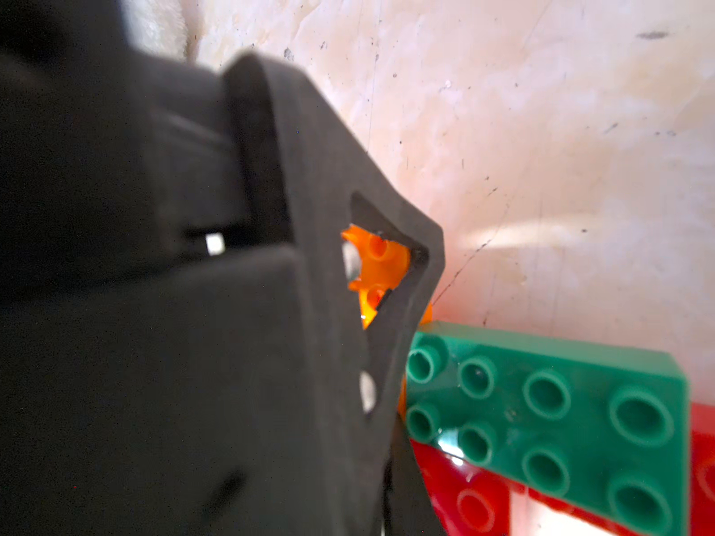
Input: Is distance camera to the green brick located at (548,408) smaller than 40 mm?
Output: nope
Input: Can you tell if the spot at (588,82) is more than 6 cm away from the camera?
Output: yep
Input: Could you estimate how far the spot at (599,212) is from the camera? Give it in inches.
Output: 3.6 in
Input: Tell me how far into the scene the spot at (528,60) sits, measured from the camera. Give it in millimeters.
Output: 104 mm
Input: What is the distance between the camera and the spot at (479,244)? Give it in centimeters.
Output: 11.6 cm
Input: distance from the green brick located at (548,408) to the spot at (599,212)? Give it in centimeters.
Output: 6.0 cm
